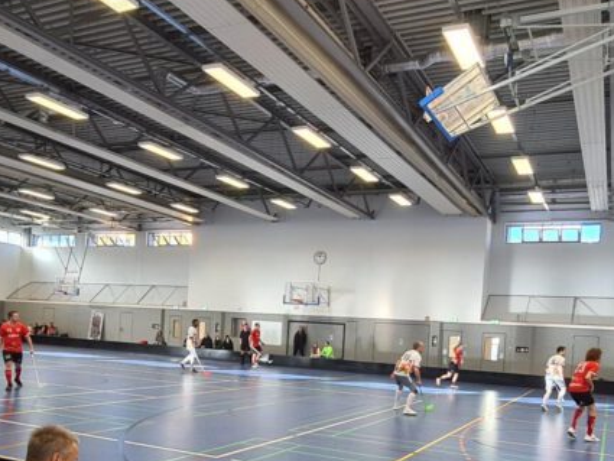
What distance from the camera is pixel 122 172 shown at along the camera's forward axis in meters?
27.9

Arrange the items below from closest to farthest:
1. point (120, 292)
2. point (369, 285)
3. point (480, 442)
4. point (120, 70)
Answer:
point (480, 442)
point (120, 70)
point (369, 285)
point (120, 292)

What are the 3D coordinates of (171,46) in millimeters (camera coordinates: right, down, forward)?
(-2859, -3703, 14014)

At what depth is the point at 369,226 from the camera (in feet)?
96.5

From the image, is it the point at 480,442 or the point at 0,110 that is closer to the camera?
the point at 480,442

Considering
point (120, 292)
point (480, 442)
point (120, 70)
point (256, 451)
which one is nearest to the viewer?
point (256, 451)

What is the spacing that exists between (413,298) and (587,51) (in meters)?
18.0

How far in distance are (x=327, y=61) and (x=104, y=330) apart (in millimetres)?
30037

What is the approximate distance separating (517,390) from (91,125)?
18.9 meters

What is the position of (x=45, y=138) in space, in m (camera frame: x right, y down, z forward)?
(-8.31, -2.65, 20.49)

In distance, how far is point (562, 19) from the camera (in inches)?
412

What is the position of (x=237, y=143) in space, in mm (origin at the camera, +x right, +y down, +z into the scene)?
(-2075, -2408, 19468)

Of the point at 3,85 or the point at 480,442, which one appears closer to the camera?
the point at 480,442

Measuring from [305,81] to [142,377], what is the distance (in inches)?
476

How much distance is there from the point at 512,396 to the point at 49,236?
108 ft

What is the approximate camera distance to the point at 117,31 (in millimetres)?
13705

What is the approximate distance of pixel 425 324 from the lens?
27.2 meters

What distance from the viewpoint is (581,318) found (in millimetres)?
25251

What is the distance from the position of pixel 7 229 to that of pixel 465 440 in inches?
1509

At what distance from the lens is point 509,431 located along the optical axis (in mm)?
12470

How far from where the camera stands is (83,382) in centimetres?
1790

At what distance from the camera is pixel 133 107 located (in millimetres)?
16060

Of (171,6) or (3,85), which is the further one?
(3,85)
